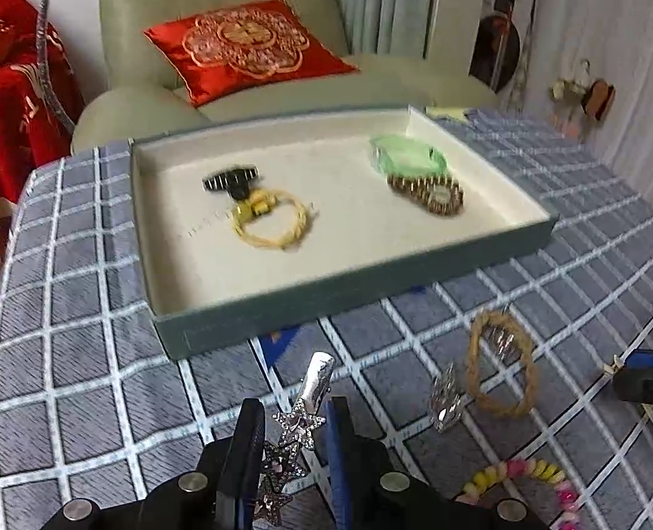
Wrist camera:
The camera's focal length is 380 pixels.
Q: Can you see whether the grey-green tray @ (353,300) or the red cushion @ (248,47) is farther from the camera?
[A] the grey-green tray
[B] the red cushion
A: B
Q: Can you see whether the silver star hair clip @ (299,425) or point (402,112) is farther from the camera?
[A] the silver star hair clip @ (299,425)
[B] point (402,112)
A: B
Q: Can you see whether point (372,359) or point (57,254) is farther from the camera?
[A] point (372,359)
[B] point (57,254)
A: B
